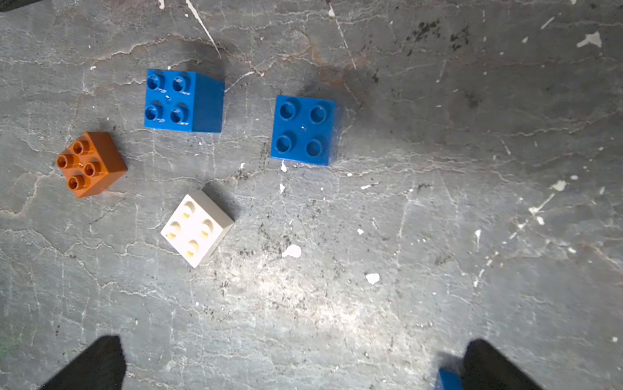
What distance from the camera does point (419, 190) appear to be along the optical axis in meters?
0.208

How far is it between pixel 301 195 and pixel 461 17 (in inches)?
5.25

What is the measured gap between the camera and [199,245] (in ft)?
0.717

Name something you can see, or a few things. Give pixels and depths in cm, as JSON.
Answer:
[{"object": "blue brick", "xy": [184, 102], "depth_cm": 18.9}]

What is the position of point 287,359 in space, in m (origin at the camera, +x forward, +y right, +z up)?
(0.238, -0.016, -0.098)

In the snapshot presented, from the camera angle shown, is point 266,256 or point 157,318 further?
point 157,318

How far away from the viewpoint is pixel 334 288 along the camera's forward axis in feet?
0.742

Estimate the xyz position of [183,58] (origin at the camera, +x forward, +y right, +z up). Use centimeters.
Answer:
(22.3, -8.7, 8.6)

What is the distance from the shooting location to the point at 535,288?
204 millimetres

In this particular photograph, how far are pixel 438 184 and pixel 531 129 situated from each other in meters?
0.056

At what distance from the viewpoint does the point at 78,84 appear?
239 millimetres

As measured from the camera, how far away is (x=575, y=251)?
7.79 inches

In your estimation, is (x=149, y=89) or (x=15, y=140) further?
(x=15, y=140)

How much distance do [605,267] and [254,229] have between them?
0.649 feet

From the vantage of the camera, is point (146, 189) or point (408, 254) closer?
point (408, 254)

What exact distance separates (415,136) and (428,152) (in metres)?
0.011

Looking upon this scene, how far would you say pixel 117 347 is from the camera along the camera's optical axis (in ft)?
0.309

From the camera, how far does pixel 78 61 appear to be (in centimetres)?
23.7
